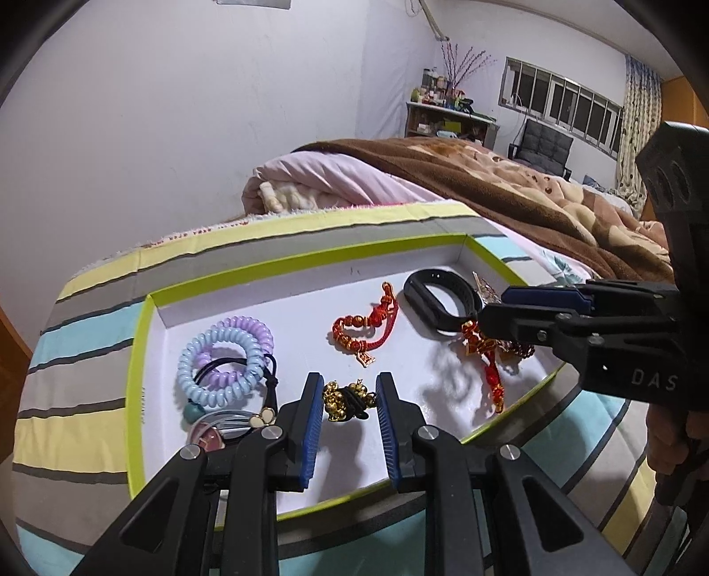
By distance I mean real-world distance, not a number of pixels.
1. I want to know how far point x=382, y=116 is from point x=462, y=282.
2.029 meters.
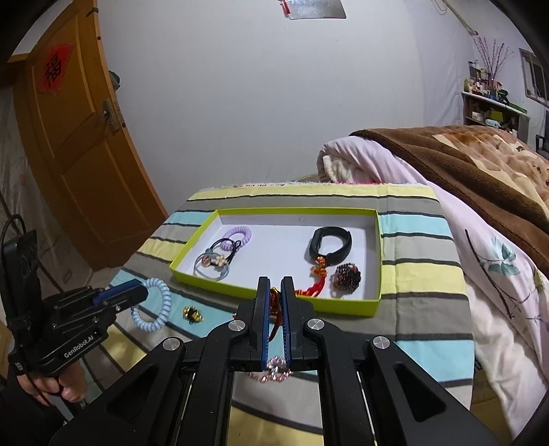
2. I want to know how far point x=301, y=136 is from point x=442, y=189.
1.045 meters.
